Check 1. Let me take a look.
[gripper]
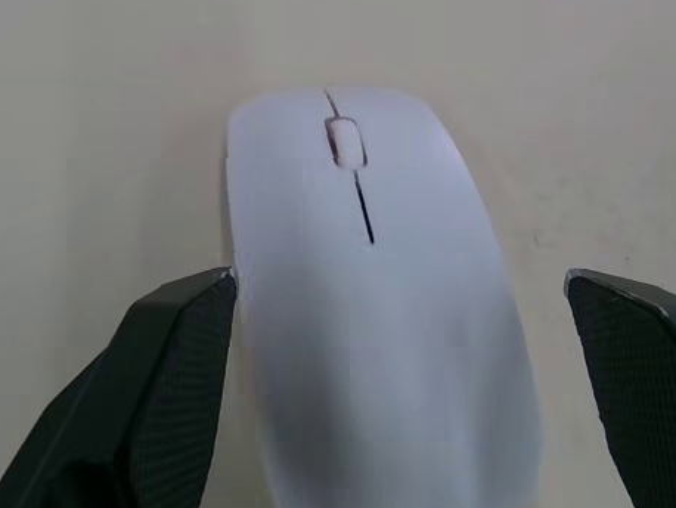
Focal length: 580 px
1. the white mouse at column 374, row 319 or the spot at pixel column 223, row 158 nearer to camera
the white mouse at column 374, row 319
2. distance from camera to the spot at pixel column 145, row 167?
14.1 cm
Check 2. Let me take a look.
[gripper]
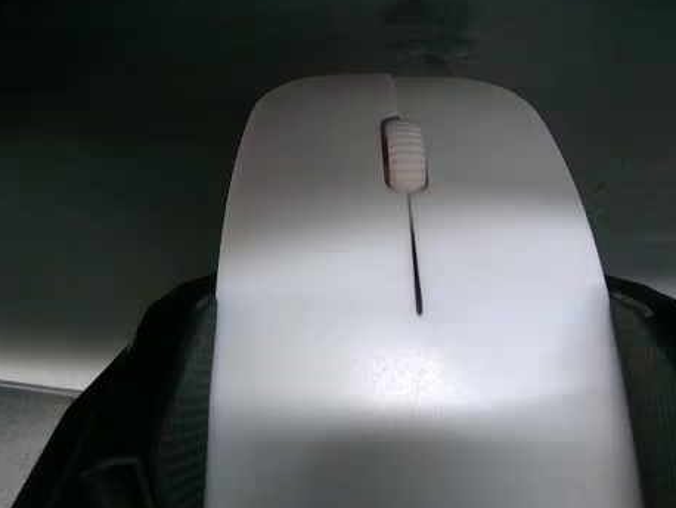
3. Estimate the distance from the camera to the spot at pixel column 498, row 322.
8.1 cm
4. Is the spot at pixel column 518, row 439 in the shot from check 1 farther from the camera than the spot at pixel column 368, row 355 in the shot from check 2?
yes
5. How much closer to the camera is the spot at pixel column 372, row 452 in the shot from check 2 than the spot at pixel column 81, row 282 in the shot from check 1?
5.2 cm
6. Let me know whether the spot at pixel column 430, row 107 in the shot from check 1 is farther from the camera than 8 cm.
yes
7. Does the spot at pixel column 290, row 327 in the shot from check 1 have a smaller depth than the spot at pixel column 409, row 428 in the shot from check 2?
no
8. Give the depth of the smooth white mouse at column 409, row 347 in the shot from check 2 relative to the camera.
7.9 cm
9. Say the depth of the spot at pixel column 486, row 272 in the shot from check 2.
8.4 cm
